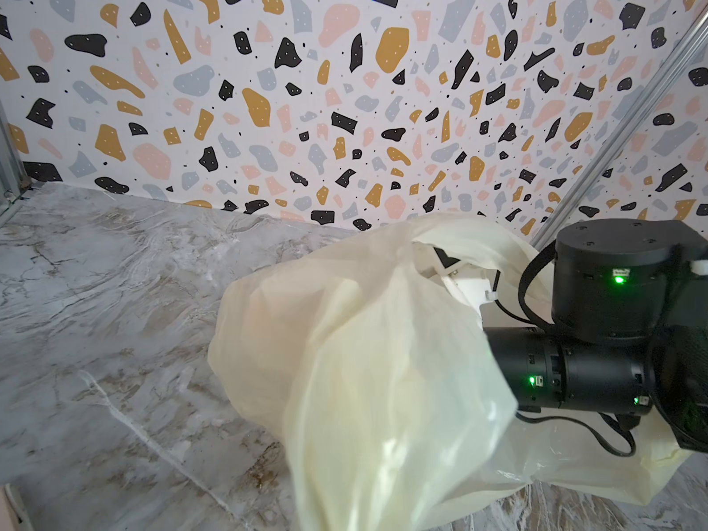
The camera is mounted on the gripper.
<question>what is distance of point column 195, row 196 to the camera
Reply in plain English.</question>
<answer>That's 0.581 m.</answer>
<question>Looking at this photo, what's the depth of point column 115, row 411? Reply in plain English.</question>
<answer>It's 0.281 m away.</answer>
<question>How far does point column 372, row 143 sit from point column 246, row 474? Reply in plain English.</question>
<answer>About 0.557 m.</answer>
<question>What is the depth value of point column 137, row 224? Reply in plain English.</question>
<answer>Looks like 0.476 m.</answer>
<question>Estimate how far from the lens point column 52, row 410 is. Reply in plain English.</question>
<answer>0.266 m, roughly.</answer>
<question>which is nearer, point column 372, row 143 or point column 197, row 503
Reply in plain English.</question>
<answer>Point column 197, row 503 is in front.</answer>
